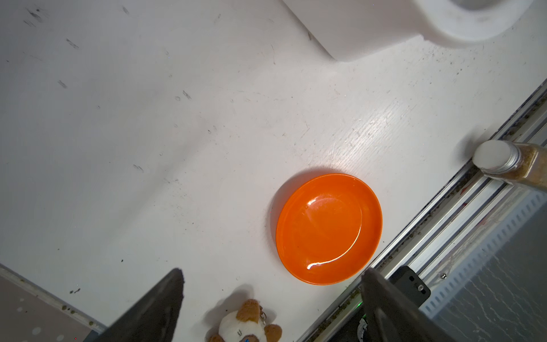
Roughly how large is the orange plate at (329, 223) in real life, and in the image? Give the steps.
True size ≈ 14.9 cm
Opposite edges: (329, 174), (329, 284)
Apparent size = 284 - 174 = 110 px
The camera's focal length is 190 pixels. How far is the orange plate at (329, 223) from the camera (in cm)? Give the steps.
Distance = focal length × true size / apparent size = 190 × 14.9 / 110 = 25.7 cm
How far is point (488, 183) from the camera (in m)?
0.302
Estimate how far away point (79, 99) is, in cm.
20.5
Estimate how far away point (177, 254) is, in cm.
24.9
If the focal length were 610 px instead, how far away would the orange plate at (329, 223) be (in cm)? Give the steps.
Distance = focal length × true size / apparent size = 610 × 14.9 / 110 = 82.6 cm
